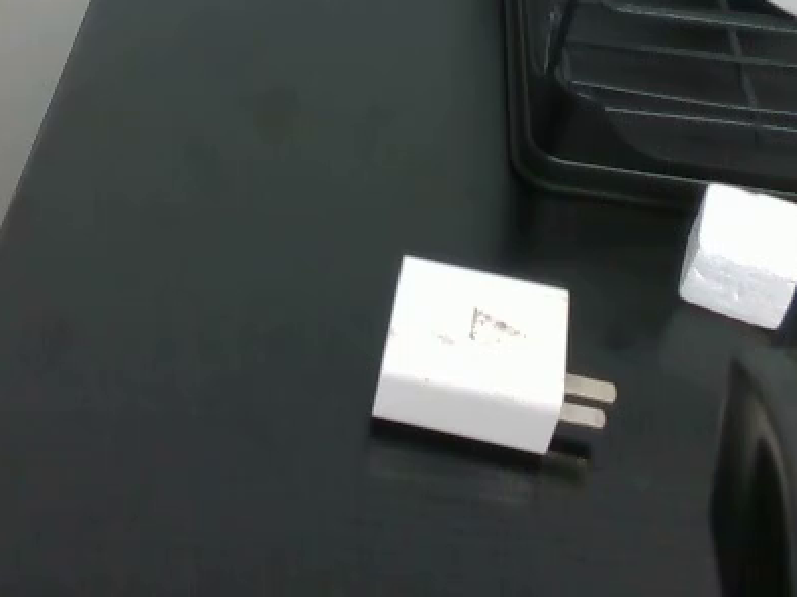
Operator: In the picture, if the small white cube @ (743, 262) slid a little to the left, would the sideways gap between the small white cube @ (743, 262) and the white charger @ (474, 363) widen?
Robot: no
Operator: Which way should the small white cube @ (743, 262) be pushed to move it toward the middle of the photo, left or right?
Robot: left
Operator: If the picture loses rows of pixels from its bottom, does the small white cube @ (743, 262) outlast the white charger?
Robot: yes
